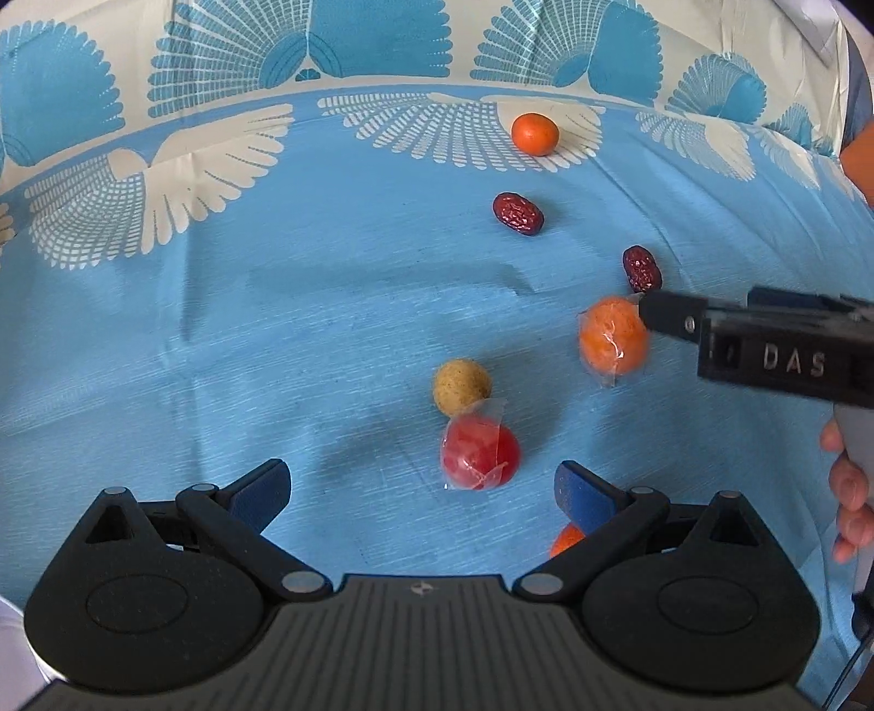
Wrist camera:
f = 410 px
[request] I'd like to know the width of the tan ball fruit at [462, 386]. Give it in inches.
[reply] 1.0 in.
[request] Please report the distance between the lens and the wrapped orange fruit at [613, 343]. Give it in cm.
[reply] 17.9 cm.
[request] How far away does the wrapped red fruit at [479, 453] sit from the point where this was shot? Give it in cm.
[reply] 14.9 cm.
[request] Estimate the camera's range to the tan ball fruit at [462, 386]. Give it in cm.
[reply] 16.6 cm.
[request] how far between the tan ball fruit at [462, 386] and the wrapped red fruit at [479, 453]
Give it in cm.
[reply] 3.0 cm.
